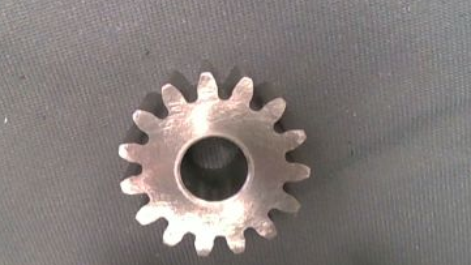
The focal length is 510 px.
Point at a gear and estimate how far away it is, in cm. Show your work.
Location: (226, 199)
Edges: (207, 72), (220, 236)
Apparent span = sqrt((220 - 207)**2 + (236 - 72)**2) = 165 px
Real span ~ 3.7 cm
Depth = focal length * real span / apparent span = 510 * 3.7 / 165 = 11.4 cm
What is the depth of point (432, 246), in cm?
14.4
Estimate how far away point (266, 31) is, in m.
0.125
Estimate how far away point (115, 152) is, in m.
0.135
